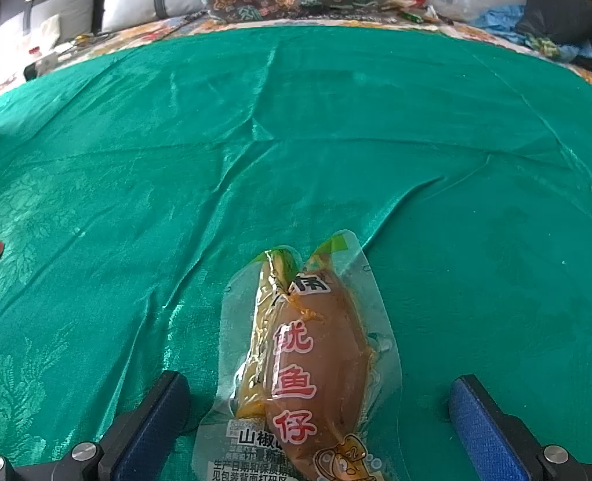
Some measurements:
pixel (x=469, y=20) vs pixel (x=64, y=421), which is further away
I'd go with pixel (x=469, y=20).

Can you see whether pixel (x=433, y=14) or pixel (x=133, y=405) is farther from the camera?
Pixel (x=433, y=14) is deeper.

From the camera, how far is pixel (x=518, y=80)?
Maybe 32.9 cm.

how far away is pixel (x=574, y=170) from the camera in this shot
I'd estimate 20.3 cm.

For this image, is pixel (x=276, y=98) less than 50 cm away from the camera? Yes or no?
yes

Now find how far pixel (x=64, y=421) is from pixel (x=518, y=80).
Around 48.7 cm.

